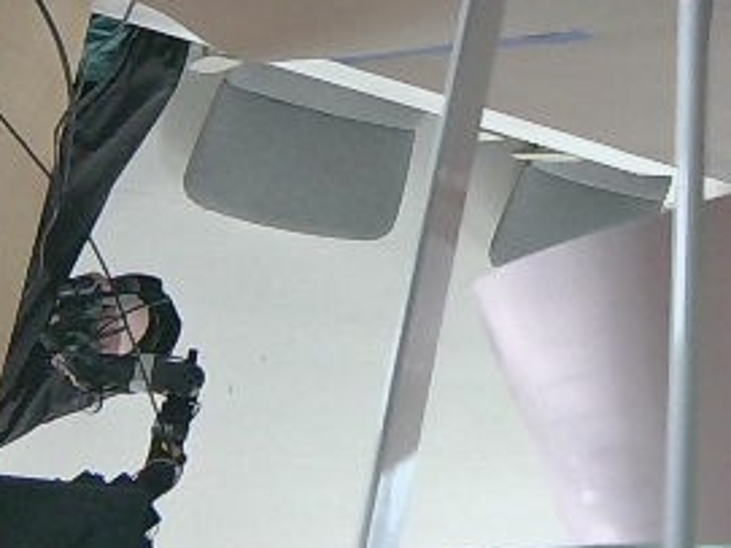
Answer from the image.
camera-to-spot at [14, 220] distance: 1150 millimetres
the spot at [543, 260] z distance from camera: 205 millimetres
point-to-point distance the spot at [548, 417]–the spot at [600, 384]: 14 millimetres
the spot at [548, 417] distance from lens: 215 millimetres
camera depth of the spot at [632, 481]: 205 millimetres
